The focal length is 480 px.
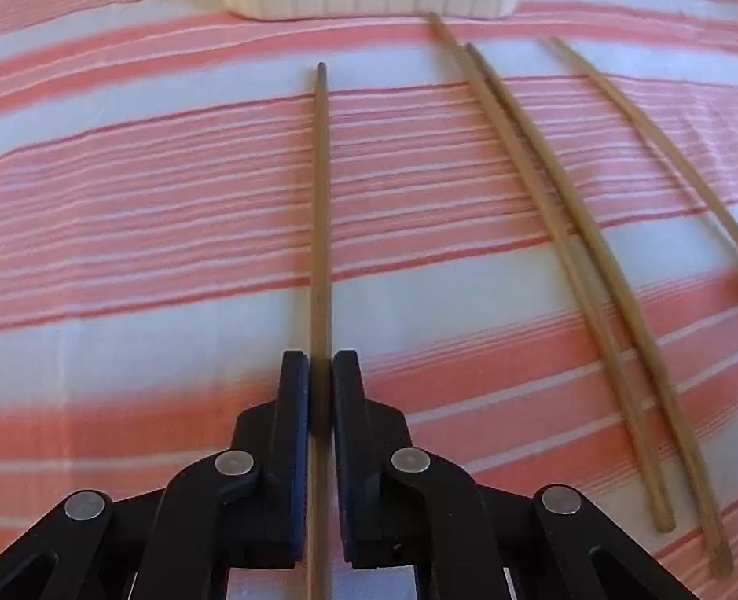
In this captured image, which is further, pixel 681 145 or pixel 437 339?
pixel 681 145

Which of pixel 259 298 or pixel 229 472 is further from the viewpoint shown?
pixel 259 298

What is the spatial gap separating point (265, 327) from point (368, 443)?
5.9 centimetres

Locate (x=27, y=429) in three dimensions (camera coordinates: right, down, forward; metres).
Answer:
(-0.095, 0.041, 0.110)

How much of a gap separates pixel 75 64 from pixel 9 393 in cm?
15.7

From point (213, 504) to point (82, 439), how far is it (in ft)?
0.234

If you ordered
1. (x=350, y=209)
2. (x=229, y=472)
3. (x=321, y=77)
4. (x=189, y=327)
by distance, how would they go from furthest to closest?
(x=321, y=77) > (x=350, y=209) > (x=189, y=327) > (x=229, y=472)

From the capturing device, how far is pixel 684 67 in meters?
0.222

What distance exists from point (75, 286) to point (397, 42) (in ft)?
0.552

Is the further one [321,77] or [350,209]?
[321,77]

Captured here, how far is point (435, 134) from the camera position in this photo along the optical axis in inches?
6.77

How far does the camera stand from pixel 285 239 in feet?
0.479

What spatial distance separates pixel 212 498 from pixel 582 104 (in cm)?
20.7

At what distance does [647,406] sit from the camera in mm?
130

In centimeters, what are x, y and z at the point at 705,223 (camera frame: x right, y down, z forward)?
(14.3, -2.7, 16.7)

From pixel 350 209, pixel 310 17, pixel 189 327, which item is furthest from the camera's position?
pixel 310 17

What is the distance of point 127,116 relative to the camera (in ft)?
0.539

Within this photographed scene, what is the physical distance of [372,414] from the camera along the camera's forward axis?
0.317 feet

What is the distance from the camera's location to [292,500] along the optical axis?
0.072 m

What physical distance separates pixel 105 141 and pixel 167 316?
0.082 metres

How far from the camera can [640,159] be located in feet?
0.584

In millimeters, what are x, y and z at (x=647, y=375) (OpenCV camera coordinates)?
(88, 26, 134)

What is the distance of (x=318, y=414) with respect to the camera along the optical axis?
0.392ft
